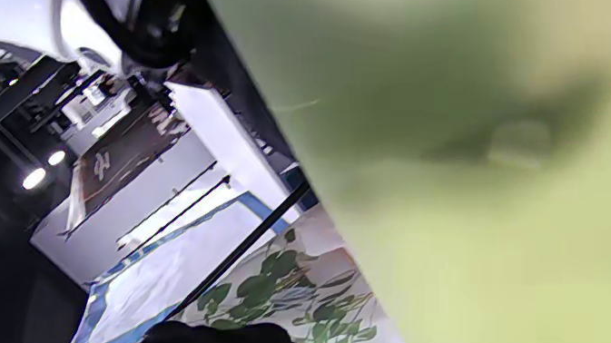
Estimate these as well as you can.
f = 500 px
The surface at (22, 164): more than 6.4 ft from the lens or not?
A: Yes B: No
A

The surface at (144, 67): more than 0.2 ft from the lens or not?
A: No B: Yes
B

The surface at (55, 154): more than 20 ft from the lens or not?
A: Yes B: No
B

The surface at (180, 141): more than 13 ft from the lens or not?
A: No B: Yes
A

